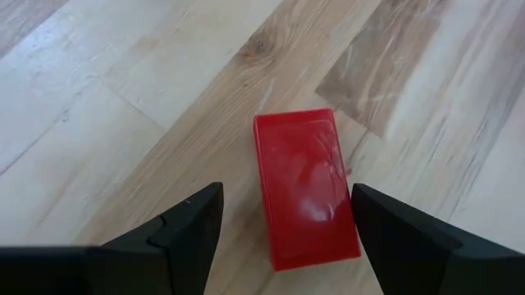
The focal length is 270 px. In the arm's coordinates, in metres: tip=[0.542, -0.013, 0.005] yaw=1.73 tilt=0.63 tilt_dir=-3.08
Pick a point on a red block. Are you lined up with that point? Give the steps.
Red block: at (305, 188)
Spot straight below the gripper: (289, 193)
Gap right in the picture ≈ 0.006 m
Gap up in the picture ≈ 0.002 m
Picture right, in the arm's axes = (cos(yaw), sin(yaw)) = (cos(1.73), sin(1.73)) = (-0.159, 0.987)
Picture up, in the arm's axes = (-sin(yaw), cos(yaw)) = (-0.987, -0.159)
Move = gap right × picture right + gap up × picture up = 0.006 × (-0.159, 0.987) + 0.002 × (-0.987, -0.159) = (-0.003, 0.006) m
Target = tip + move = (0.542, -0.013) + (-0.003, 0.006) = (0.539, -0.007) m
Distance to move = √((-0.003)² + 0.006²) = 0.007 m
Lined up (within 0.02 m)? 0.007 < 0.02, so yes
